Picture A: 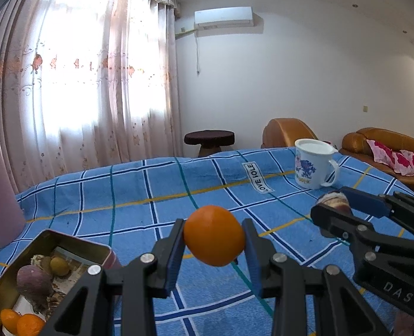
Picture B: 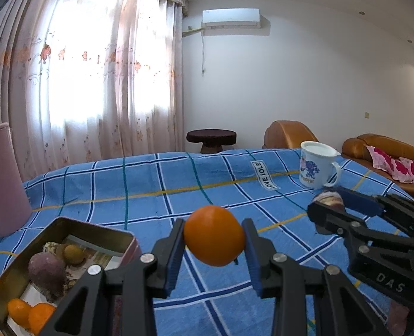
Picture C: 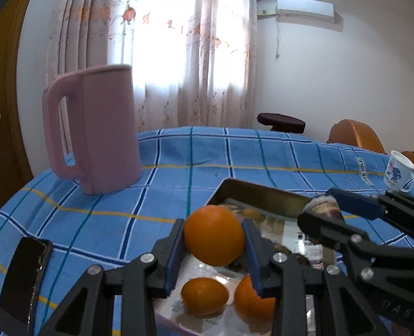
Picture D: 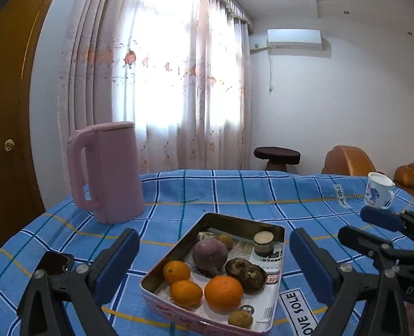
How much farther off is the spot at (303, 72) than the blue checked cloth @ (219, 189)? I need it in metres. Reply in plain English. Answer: My estimate is 1.58 m.
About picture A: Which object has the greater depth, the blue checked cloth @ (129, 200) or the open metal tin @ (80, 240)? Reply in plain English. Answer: The blue checked cloth is the more distant one.
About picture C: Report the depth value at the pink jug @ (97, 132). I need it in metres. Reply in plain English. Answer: Roughly 0.24 m from the viewpoint.
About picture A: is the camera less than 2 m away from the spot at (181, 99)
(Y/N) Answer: N.
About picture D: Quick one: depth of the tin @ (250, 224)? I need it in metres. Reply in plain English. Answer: Looks like 0.30 m.
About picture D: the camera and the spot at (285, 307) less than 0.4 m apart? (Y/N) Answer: Y.
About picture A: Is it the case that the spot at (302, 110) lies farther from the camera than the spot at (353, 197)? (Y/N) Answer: Y.
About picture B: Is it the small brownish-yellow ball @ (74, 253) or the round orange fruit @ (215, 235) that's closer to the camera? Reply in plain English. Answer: The round orange fruit, by the look of it.
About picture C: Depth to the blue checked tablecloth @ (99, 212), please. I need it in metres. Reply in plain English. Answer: 0.23 m.
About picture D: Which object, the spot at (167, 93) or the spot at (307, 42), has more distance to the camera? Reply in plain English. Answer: It's the spot at (307, 42).
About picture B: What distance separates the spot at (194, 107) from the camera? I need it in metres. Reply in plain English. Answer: The camera is 2.50 m from the spot at (194, 107).
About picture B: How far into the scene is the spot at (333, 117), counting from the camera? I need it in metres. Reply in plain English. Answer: 2.08 m or so.
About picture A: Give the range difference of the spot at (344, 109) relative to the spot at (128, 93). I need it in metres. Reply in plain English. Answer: 0.53 m more distance.
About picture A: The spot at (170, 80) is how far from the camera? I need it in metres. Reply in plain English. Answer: Depth: 2.14 m.
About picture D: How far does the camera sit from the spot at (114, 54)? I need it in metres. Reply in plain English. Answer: Depth: 0.83 m.
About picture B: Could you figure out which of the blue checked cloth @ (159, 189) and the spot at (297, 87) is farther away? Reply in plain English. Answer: The spot at (297, 87) is the more distant one.
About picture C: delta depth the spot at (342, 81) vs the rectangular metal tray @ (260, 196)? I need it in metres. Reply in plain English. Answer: The spot at (342, 81) sits 1.46 m further back.
